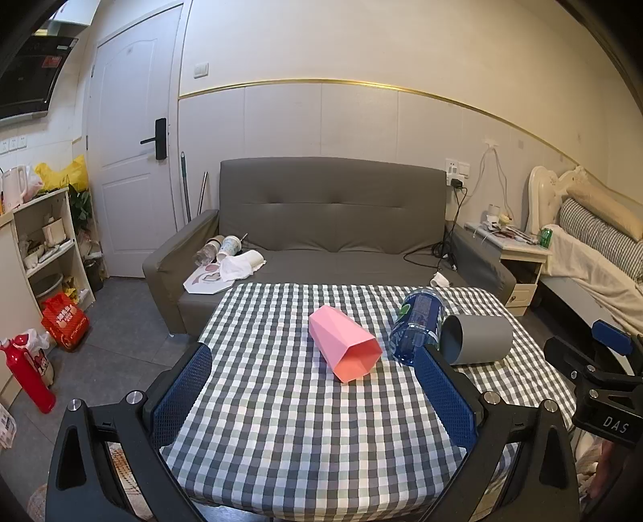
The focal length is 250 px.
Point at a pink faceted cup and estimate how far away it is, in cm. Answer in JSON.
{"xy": [345, 348], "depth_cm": 26.2}
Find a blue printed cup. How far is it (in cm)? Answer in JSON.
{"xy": [418, 327], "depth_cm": 27.4}
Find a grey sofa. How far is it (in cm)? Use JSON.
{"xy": [330, 225], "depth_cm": 115.8}
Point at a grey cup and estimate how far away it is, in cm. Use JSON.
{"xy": [478, 339], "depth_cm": 26.0}
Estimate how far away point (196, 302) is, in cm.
81.7
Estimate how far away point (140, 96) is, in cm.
93.1
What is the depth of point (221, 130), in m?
1.08
